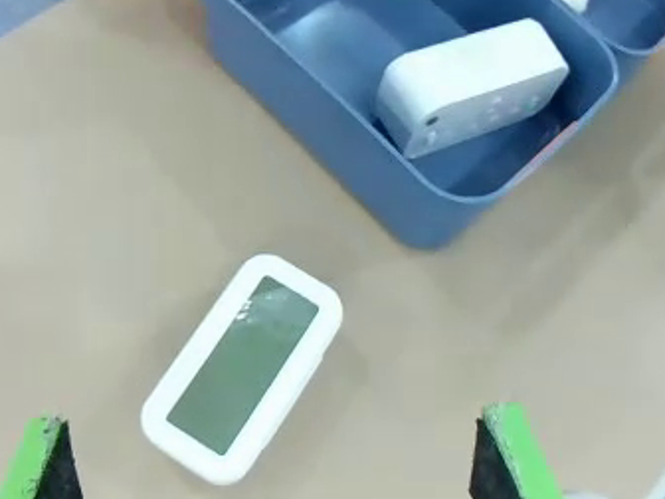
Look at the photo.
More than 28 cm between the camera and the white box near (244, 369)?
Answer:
Yes
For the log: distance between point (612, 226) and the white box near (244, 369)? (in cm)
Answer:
31.7 cm
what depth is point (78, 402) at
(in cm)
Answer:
43.4 cm
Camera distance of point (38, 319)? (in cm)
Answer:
45.1 cm
